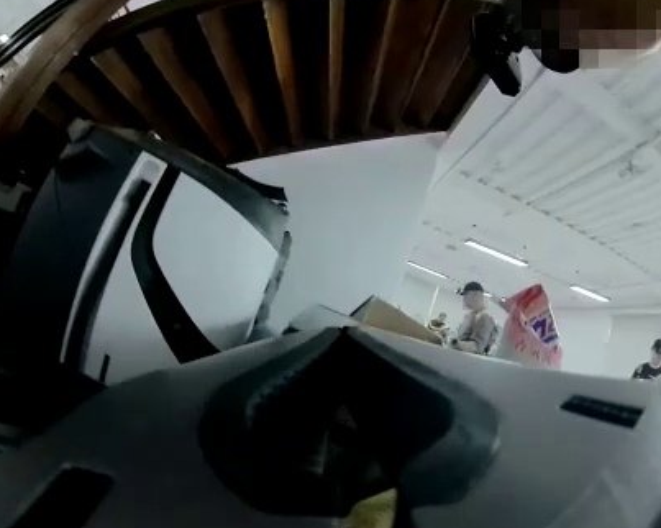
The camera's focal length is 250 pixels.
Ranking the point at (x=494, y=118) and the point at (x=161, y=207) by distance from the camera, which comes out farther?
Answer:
the point at (x=494, y=118)
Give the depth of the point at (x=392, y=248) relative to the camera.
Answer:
The depth is 6.1 ft.
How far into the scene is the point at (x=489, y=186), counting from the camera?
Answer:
About 7.4 ft.
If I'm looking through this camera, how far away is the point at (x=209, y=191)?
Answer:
Roughly 1.6 ft from the viewpoint.
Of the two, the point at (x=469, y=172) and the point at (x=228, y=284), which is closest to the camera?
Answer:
The point at (x=228, y=284) is nearer.
